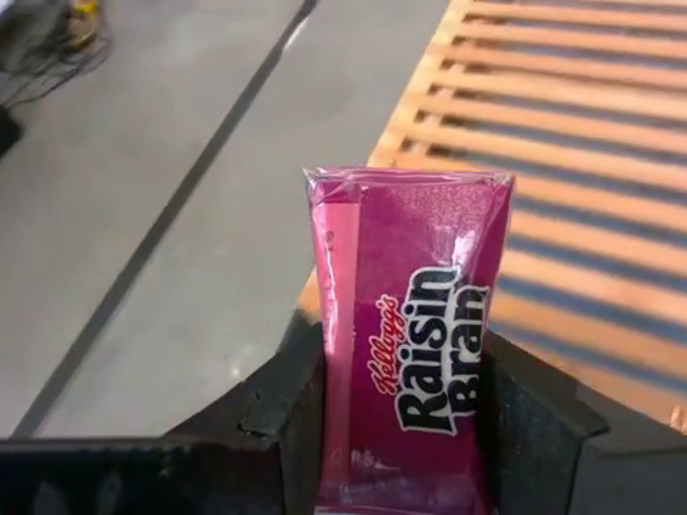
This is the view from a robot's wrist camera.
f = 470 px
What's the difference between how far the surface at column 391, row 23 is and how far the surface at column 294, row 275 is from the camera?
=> Approximately 0.49 metres
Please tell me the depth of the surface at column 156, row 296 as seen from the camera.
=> Approximately 1.51 metres
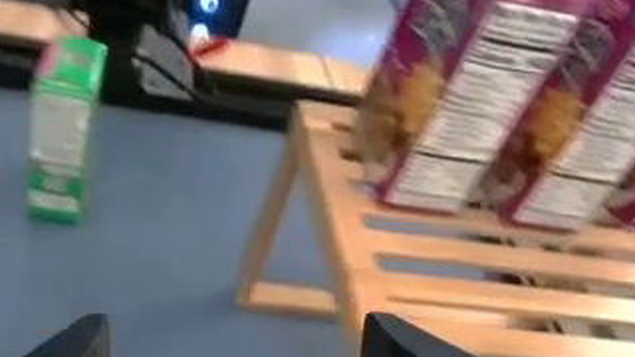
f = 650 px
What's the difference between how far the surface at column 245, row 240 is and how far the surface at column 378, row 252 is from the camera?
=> Approximately 0.23 metres
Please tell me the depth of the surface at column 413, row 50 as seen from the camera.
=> Approximately 0.32 metres
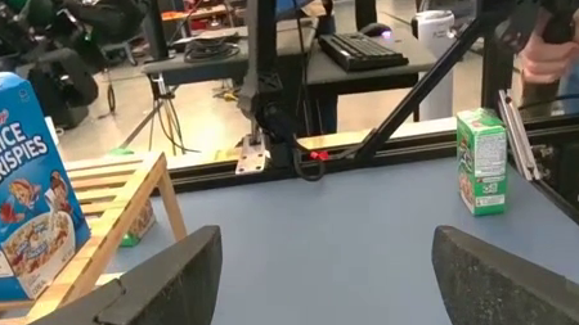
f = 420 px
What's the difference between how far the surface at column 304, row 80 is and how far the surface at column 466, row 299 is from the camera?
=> Approximately 0.99 metres
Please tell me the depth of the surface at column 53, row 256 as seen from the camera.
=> Approximately 0.26 metres
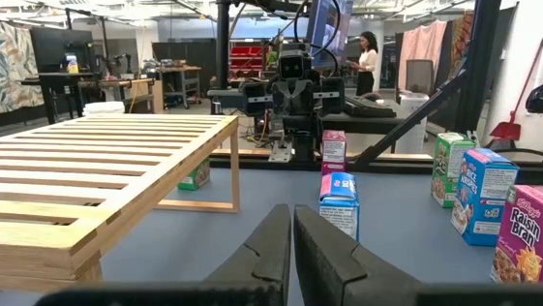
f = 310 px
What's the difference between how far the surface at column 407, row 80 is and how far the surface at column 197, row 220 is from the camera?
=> Approximately 4.43 metres
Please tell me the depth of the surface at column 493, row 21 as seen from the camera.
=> Approximately 0.65 metres
